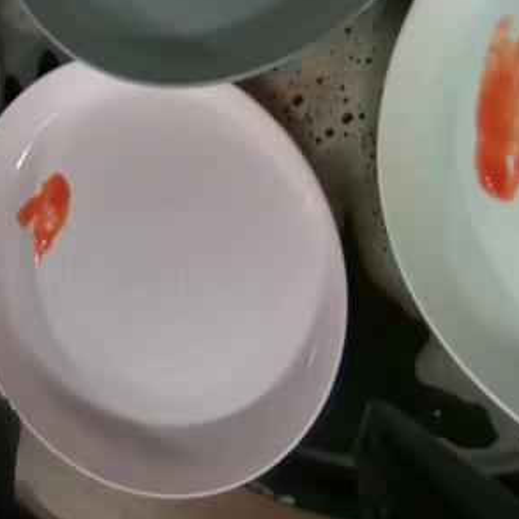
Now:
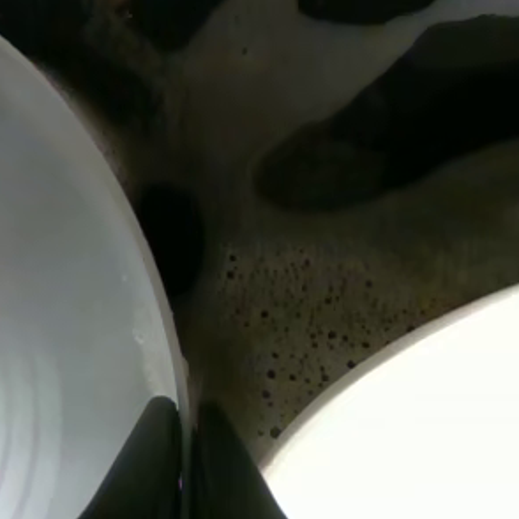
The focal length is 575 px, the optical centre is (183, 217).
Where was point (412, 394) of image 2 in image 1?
out of view
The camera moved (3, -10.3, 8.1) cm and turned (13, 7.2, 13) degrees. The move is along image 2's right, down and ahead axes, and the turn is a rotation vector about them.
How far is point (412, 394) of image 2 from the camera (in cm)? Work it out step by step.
Match in image 1: out of view, so can't triangulate
Estimated depth: about 9.0 cm
